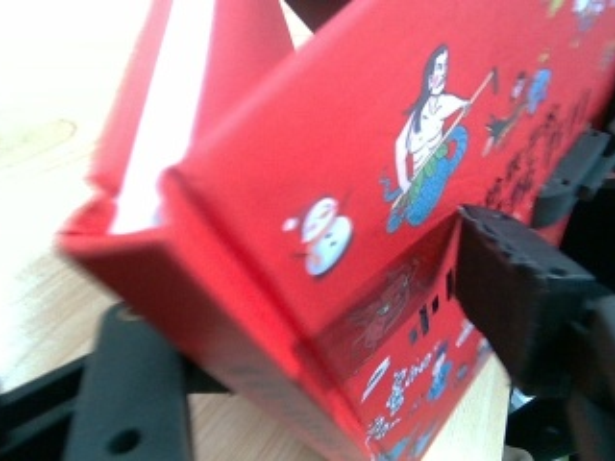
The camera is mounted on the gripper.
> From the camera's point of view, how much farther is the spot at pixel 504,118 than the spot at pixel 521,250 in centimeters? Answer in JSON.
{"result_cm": 3}
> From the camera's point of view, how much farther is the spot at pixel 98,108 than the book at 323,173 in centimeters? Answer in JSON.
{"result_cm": 19}
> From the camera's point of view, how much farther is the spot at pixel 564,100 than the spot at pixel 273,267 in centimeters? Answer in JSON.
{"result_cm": 9}
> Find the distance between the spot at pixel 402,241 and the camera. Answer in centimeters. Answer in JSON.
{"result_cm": 9}
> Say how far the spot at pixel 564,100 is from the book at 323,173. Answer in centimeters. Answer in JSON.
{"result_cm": 13}
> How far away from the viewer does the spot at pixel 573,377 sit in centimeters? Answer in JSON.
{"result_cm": 7}
